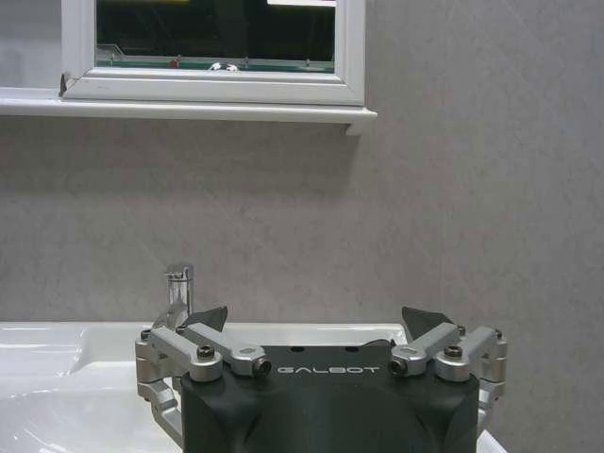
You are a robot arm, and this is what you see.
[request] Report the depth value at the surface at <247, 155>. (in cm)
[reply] 68.7 centimetres.
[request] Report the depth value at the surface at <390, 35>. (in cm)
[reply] 69.1 centimetres.
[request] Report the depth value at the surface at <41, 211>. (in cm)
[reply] 67.5 centimetres.
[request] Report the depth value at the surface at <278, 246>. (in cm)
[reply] 69.6 centimetres.
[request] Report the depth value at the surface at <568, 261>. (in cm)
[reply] 71.9 centimetres.
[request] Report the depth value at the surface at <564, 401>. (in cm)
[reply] 72.9 centimetres.
